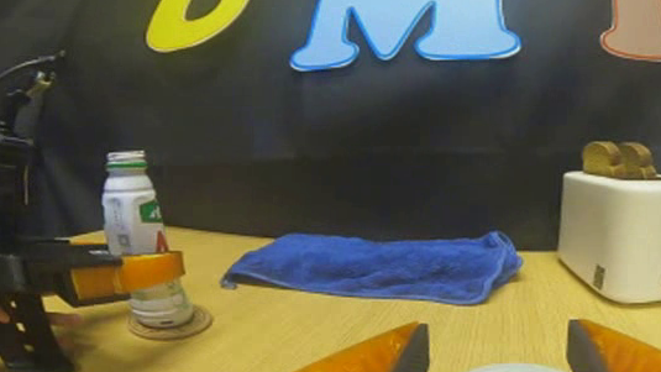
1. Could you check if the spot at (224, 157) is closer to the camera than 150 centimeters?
yes
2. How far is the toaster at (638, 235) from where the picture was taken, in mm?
288 millimeters
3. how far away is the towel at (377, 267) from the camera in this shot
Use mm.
467 millimeters
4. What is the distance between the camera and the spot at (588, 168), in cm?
44.5 centimeters
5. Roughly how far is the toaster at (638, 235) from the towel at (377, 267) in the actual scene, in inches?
11.7 inches
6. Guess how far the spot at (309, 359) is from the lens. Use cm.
30.3 centimeters
